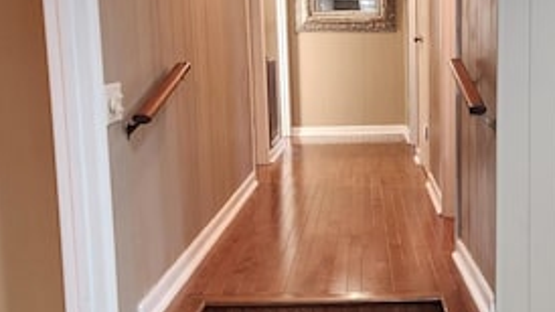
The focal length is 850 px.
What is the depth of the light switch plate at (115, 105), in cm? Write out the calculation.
Opposite edges: (113, 82), (117, 122)
Actual size ≈ 11.2 cm
Size in the image = √((117 − 113)² + (122 − 82)²) = 40 px
Distance = focal length × actual size / size in the image = 850 × 11.2 / 40 = 238.0 cm
